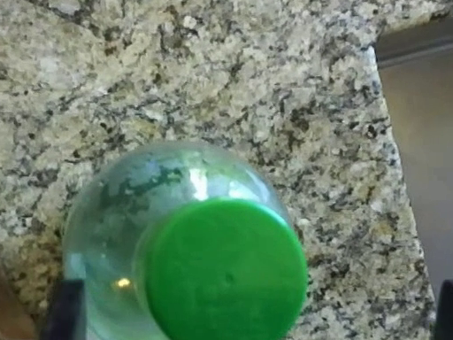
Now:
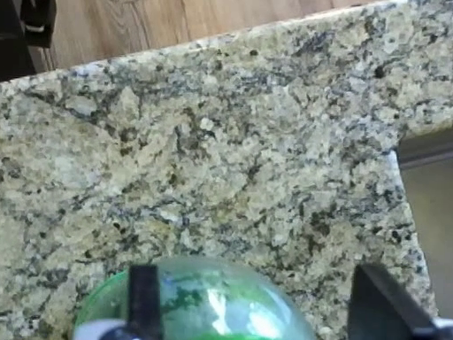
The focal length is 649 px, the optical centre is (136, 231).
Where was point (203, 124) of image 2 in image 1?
[185, 22]
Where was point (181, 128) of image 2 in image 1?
[165, 27]
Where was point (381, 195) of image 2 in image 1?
[359, 90]
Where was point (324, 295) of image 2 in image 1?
[302, 188]
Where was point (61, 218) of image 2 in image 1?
[49, 119]
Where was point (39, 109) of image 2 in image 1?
[22, 9]
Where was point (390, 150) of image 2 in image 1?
[369, 46]
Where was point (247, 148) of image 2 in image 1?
[229, 46]
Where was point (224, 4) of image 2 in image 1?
out of view
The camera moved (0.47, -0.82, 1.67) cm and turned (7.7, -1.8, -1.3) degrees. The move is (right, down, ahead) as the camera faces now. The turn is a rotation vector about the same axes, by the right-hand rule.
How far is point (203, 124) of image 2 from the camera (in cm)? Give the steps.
Same point in image 1: (185, 22)
Lens distortion: small
Corrected for the turn = (185, 22) rotated by (-7.7, 1.8, 1.3) degrees = (207, 116)
Disparity in y = 116 - 124 = -8 px, too small to triangulate
Estimated depth ≈ 40.4 cm
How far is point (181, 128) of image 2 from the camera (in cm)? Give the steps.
Same point in image 1: (165, 27)
Lens distortion: small
Corrected for the turn = (165, 27) rotated by (-7.7, 1.8, 1.3) degrees = (188, 120)
Disparity in y = 120 - 128 = -8 px, too small to triangulate
Estimated depth ≈ 40.3 cm
